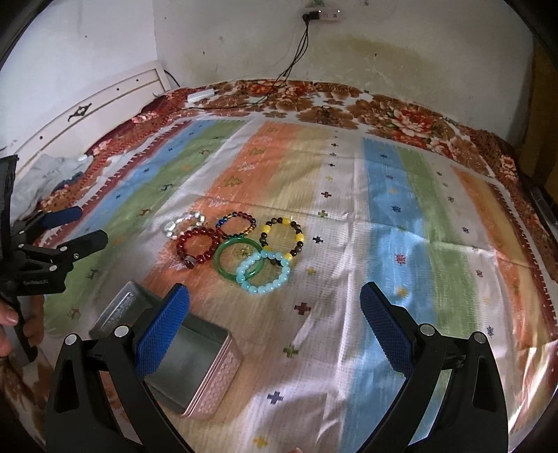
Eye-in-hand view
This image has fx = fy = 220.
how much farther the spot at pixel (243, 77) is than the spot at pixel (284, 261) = 61.6cm
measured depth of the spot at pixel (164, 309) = 8.2cm
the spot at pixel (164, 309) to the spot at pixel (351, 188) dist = 40.7cm
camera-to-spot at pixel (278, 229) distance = 34.5cm
